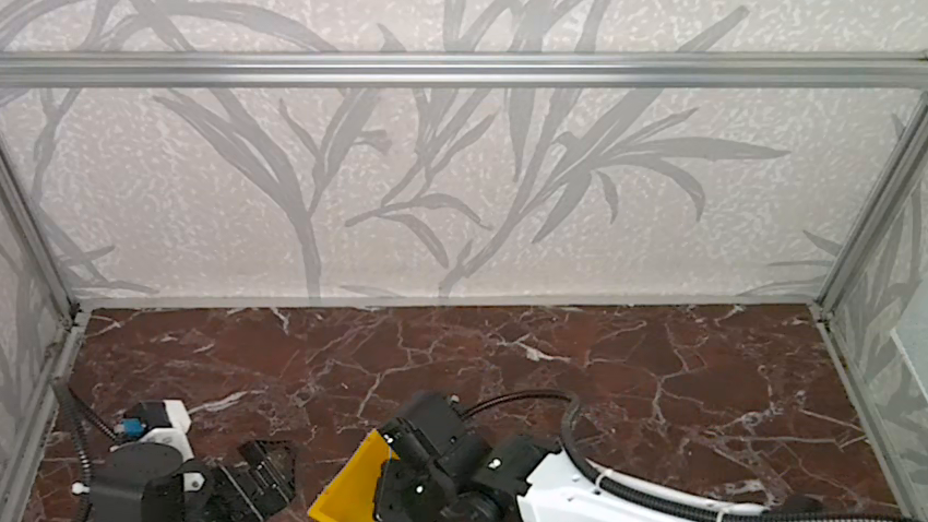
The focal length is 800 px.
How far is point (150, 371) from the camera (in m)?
1.160
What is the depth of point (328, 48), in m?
0.967
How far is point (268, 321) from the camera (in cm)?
122.1
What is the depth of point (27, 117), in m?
1.026
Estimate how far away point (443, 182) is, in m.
1.117
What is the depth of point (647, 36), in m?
0.959
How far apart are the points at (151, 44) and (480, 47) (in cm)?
39.4
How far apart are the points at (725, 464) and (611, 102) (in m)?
0.493
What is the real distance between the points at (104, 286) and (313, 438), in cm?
44.8
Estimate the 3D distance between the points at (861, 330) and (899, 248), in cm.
14.5
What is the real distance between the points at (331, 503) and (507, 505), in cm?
34.7
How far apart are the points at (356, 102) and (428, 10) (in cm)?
14.7
